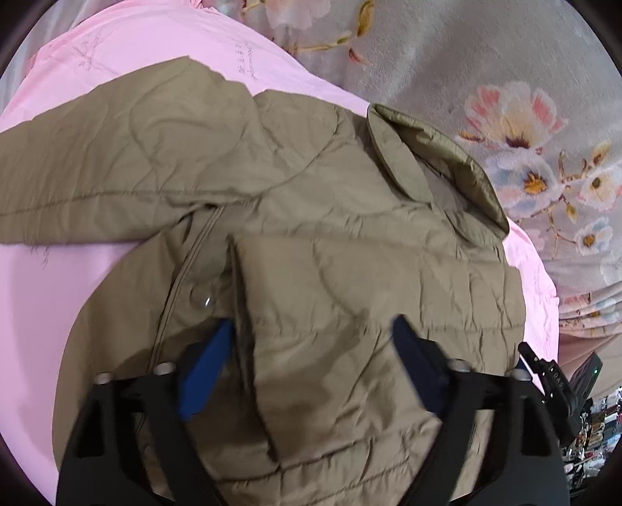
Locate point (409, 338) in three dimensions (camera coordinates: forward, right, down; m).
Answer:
(0.091, 0.042, 0.036)

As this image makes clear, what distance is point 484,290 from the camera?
250 millimetres

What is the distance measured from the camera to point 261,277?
0.130 metres

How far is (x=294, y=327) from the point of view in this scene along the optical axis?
0.129 meters

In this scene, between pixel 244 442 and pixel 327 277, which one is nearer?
pixel 244 442

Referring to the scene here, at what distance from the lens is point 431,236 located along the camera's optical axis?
0.800 ft

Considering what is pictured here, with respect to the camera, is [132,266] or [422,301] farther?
[422,301]

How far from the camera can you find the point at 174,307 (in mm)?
103

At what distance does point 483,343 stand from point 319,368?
0.226 m

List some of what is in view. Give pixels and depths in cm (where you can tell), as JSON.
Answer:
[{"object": "olive quilted jacket", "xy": [311, 195], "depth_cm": 18.2}, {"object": "grey floral blanket", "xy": [467, 58]}, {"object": "pink sheet", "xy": [156, 47]}]

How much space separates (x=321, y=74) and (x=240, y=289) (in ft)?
1.336

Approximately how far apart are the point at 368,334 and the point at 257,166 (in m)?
0.142

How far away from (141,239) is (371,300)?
0.157 metres

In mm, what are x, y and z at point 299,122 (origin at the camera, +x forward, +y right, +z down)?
(211, -11, -129)

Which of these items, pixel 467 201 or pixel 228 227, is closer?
pixel 228 227

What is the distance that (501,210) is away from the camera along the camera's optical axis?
261 mm

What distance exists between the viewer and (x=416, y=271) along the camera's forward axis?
0.203 meters

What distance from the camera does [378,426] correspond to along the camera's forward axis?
0.121 meters
